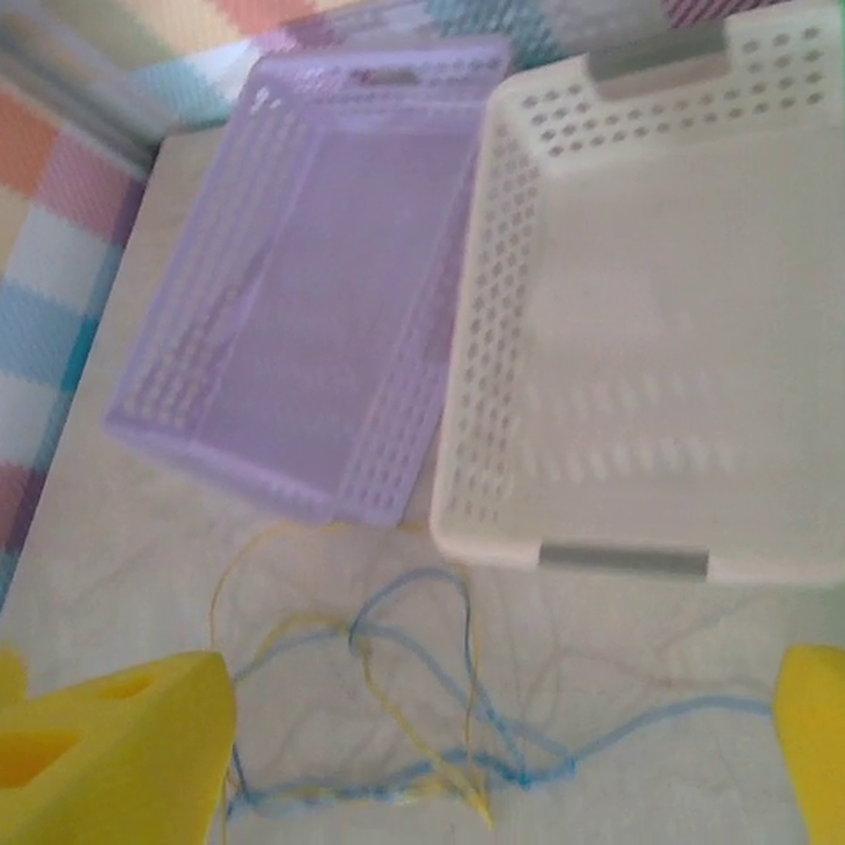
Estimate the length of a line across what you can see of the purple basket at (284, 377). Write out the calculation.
Real span ≈ 33.5 cm
Edge pixels: (244, 493), (414, 47)
Span in the image = sqrt((414 - 244)^2 + (493 - 47)^2) = 477 px
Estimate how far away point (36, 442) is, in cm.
72.4
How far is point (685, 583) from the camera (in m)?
0.381
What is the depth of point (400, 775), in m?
0.424
